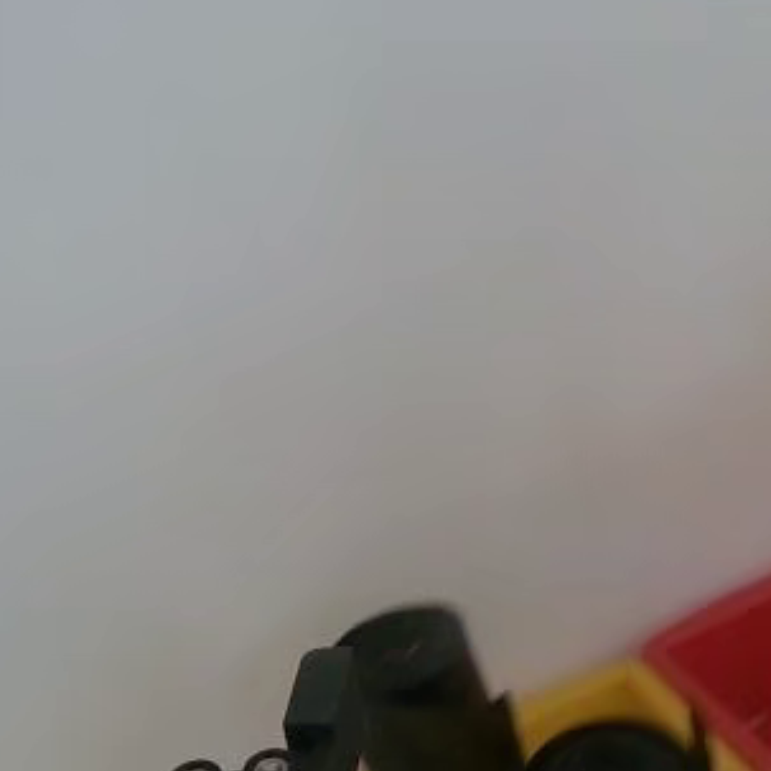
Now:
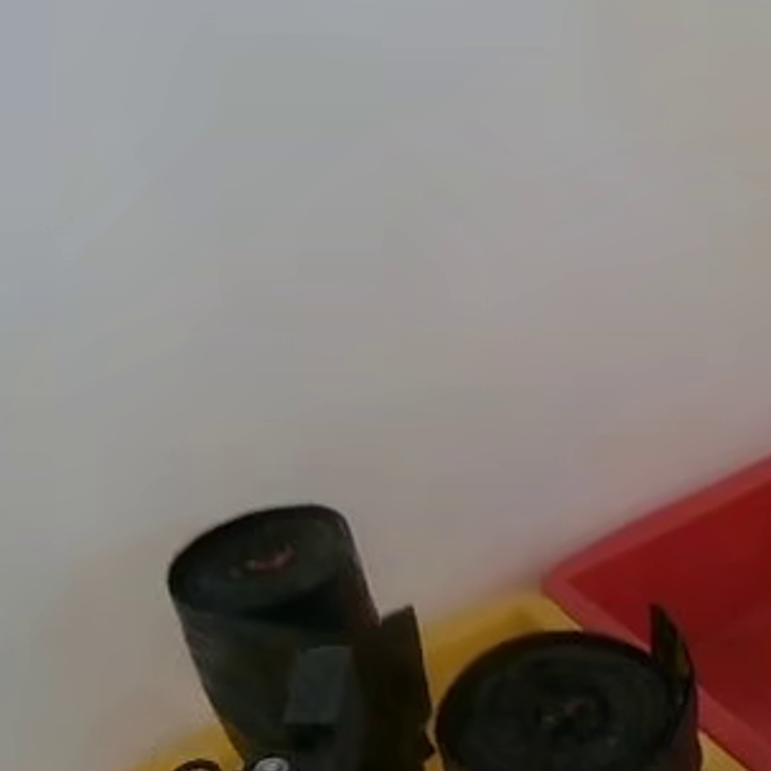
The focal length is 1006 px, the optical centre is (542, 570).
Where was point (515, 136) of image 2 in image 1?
[605, 285]
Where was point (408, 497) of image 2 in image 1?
[522, 585]
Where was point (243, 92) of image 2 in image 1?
[381, 281]
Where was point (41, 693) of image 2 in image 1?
[232, 750]
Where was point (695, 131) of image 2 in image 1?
[768, 261]
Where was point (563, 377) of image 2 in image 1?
[656, 478]
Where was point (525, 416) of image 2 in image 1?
[623, 512]
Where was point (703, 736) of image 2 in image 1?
out of view
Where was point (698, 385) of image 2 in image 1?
out of view
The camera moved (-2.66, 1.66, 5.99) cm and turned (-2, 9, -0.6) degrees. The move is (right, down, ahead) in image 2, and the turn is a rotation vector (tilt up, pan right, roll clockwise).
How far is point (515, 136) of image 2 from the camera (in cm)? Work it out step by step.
Match in image 1: (605, 285)
Lens distortion: small
Corrected for the turn = (605, 285) rotated by (2, -9, 0.6) degrees = (450, 246)
Parallax in y = 246 - 136 = 110 px
Pixels from centre = 246 - 570 = -324 px
Depth = (focal length * move down - pixels from centre * move ahead) / parallax = (1006 * 1.66 - (-324) * 5.99) / 110 = (1669.96 - (-1940.76)) / 110 = 3610.72 / 110 = 32.8 cm
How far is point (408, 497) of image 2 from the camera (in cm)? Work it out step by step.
Match in image 1: (522, 585)
Lens distortion: small
Corrected for the turn = (522, 585) rotated by (2, -9, 0.6) degrees = (362, 549)
Parallax in y = 549 - 497 = 52 px
Pixels from centre = 549 - 570 = -21 px
Depth = (focal length * move down - pixels from centre * move ahead) / parallax = (1006 * 1.66 - (-21) * 5.99) / 52 = (1669.96 - (-125.79)) / 52 = 1795.75 / 52 = 34.5 cm
